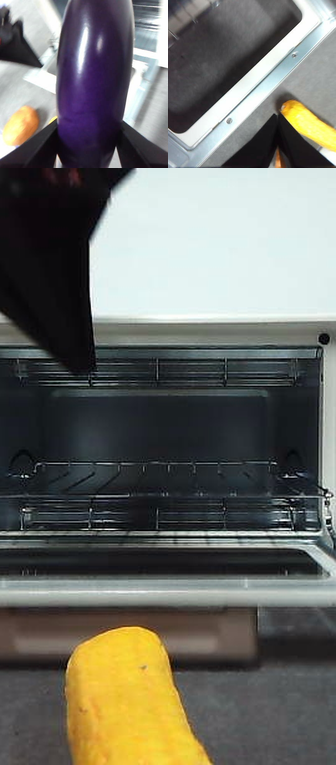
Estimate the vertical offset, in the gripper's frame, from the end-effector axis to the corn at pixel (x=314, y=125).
down 90 millimetres
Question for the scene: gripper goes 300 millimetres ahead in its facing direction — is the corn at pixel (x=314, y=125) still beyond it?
nope
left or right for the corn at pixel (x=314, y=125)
right
